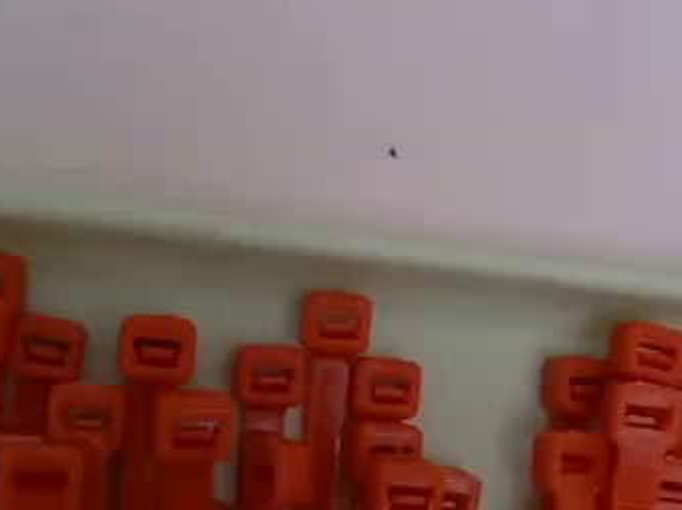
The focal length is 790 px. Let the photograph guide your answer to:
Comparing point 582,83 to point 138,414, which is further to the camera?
point 582,83

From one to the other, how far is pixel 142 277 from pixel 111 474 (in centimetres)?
2.6

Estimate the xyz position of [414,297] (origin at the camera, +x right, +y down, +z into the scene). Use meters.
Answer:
(0.010, 0.006, 0.112)

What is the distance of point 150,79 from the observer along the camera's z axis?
11.4 centimetres

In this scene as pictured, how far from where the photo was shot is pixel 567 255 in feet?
0.40

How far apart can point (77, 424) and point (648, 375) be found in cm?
7.7

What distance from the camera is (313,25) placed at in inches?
4.77

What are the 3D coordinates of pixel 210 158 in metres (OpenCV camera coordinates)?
(-0.019, -0.014, 0.113)

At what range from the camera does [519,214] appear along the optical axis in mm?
122

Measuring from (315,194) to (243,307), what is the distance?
0.068ft

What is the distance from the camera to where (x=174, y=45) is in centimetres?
11.6

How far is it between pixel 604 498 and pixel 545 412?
0.046ft

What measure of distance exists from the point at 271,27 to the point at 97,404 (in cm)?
6.1

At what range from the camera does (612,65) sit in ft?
0.43

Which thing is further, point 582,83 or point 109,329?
point 582,83

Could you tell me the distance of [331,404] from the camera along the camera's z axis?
0.344 ft

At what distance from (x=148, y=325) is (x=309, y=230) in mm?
25

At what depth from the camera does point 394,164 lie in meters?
0.12

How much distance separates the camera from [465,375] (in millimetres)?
112

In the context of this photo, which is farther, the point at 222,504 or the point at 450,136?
the point at 450,136

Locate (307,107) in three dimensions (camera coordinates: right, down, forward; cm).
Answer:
(-0.5, -2.1, 11.9)
